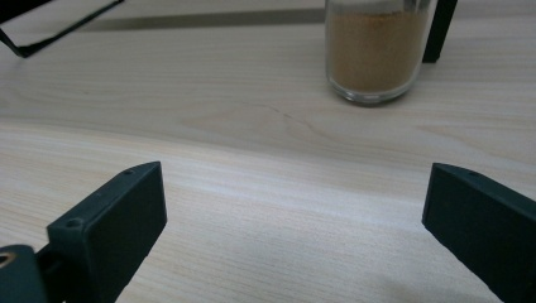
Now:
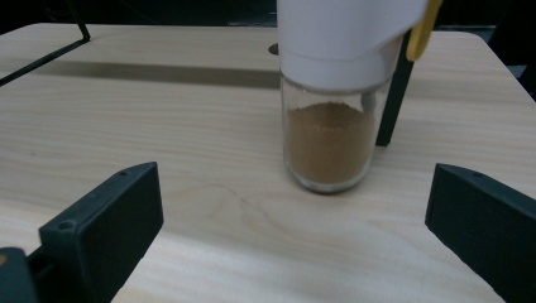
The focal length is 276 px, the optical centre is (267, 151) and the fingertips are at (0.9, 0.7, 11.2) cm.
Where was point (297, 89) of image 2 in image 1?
out of view
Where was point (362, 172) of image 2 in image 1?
[410, 79]
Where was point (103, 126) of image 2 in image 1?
[144, 68]
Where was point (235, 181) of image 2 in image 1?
[278, 101]
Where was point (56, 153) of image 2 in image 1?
[105, 91]
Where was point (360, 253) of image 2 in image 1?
[410, 152]
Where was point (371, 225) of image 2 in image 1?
[421, 130]
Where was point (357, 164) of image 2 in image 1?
[404, 68]
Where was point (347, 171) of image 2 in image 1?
[393, 76]
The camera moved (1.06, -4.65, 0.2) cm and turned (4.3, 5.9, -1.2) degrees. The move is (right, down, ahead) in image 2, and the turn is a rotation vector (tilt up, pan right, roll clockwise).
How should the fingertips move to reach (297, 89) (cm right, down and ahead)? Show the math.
In image 1: out of view, so can't triangulate
Depth ≈ 16.4 cm
Right of the camera = (x - centre x) * depth / focal length = (297 - 267) * 16.4 / 276 = 1.8 cm
Down from the camera = (y - centre y) * depth / focal length = (89 - 151) * 16.4 / 276 = -3.7 cm
From the fingertips = (right, down, depth) - fingertips = (1.8, -3.7, 16.4) - (0.9, 0.7, 11.2) = (0.9, -4.4, 5.2) cm
Between the fingers? no
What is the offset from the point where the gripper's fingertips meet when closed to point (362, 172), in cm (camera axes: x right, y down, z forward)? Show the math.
In image 1: (410, 79)
Lens distortion: small
Corrected for the turn = (410, 79) rotated by (-4.3, -5.9, 1.2) degrees = (375, 106)
Parallax in y = 106 - 172 = -66 px
Pixels from centre = 106 - 151 = -45 px
Depth = (focal length * move down - pixels from centre * move ahead) / parallax = (276 * (-4.65) - (-45) * 0.2) / (-66) = (-1283.4 - (-9)) / (-66) = -1274.4 / (-66) = 19.3 cm
Right of the camera = (x - centre x) * depth / focal length = (362 - 267) * 19.3 / 276 = 6.6 cm
Down from the camera = (y - centre y) * depth / focal length = (172 - 151) * 19.3 / 276 = 1.5 cm
From the fingertips = (right, down, depth) - fingertips = (6.6, 1.5, 19.3) - (0.9, 0.7, 11.2) = (5.7, 0.8, 8.1) cm
Between the fingers? no
